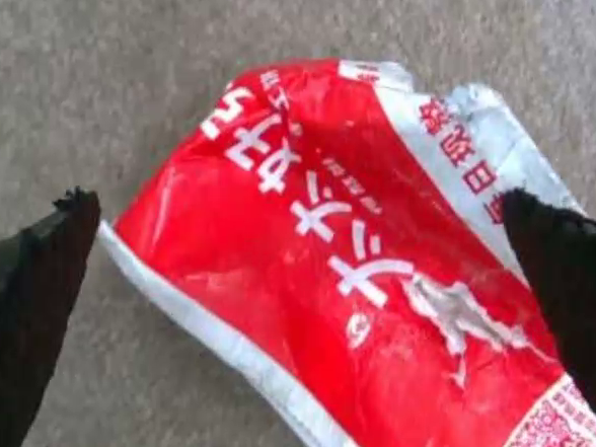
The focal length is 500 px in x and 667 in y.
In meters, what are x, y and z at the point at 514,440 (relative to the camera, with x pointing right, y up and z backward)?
(0.069, -0.052, -0.165)

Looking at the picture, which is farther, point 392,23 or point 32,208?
point 392,23

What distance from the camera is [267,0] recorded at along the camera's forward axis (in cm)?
17.7

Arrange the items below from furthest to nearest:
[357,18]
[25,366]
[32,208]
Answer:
[357,18] → [32,208] → [25,366]

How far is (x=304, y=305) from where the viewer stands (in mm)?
157

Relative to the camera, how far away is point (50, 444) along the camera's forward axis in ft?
0.50

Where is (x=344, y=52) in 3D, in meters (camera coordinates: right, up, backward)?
(0.017, 0.048, -0.184)

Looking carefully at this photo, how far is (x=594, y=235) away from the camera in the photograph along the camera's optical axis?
0.330 ft

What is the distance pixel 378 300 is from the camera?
16.1cm

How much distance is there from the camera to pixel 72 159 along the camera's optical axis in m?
0.16

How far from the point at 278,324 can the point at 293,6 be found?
87mm

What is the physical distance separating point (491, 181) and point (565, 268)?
0.03m

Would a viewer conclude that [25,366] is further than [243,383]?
No

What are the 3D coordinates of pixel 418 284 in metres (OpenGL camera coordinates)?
(0.038, -0.014, -0.161)

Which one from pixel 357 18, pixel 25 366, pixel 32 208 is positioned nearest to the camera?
pixel 25 366

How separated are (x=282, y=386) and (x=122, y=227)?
61mm

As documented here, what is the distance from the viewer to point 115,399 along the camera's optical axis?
158 mm

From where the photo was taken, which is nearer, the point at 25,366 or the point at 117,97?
the point at 25,366

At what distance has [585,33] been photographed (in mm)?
210

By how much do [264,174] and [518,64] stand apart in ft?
0.37

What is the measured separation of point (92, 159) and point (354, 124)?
8.6cm

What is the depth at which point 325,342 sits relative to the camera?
15.7 cm
